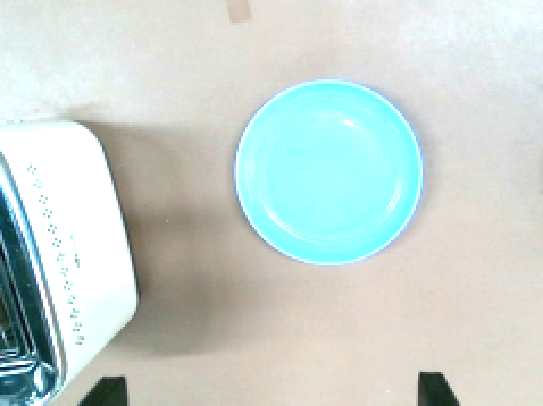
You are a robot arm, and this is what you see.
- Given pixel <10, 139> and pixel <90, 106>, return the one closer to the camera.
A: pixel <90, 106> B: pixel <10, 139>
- B
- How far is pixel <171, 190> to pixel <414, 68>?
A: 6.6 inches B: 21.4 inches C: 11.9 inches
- C
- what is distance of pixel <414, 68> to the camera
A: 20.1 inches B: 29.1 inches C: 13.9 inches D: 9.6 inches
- A
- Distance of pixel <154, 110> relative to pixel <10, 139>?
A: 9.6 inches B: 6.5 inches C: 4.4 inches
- B
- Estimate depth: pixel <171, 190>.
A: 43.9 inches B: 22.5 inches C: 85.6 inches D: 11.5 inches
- B
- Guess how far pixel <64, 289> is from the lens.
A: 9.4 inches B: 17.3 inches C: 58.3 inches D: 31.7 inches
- B
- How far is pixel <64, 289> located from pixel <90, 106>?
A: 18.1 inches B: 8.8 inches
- B
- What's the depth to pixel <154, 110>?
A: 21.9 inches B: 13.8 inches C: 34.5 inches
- A
